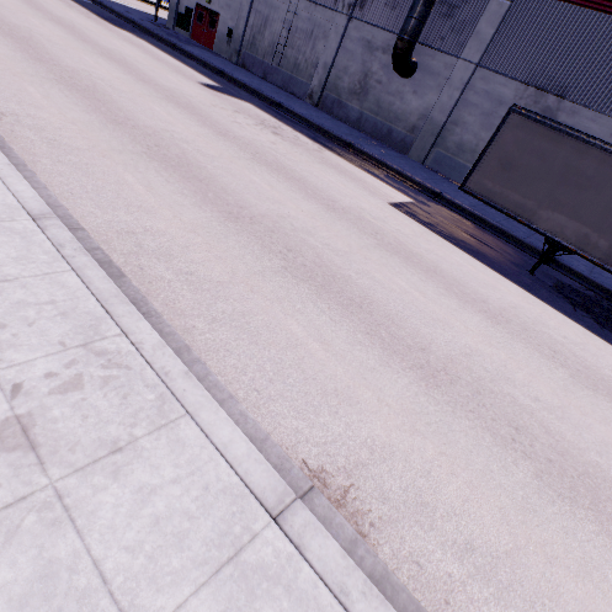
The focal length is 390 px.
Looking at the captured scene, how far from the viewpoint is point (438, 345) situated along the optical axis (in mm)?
7362

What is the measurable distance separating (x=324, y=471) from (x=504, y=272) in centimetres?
1040

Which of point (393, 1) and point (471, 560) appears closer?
point (471, 560)

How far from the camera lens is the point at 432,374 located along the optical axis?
652 centimetres

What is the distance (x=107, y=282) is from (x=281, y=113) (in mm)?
18080

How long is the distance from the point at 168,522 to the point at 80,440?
101 centimetres

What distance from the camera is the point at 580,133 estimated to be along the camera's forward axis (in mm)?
11798

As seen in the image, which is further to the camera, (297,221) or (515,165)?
(515,165)

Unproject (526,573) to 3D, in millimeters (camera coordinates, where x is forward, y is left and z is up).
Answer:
(4288, -2264, -2767)

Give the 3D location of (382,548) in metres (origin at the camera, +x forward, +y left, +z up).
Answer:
(3.84, -0.71, -2.31)

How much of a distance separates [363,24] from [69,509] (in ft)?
86.0

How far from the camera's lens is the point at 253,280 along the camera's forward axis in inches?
263

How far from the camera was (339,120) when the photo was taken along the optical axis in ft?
78.4

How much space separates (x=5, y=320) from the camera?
378cm

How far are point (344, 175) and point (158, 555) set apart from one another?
13.9m

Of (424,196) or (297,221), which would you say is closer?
(297,221)

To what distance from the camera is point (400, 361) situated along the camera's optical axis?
6.47 meters

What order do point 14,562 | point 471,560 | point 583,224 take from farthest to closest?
1. point 583,224
2. point 471,560
3. point 14,562

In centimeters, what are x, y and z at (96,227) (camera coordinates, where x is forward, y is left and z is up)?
(612, 339, 128)

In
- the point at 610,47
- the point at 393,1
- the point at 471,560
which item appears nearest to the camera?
the point at 471,560

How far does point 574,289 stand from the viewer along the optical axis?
45.4ft

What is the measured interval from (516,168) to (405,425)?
11.0 meters

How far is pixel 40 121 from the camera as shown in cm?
846
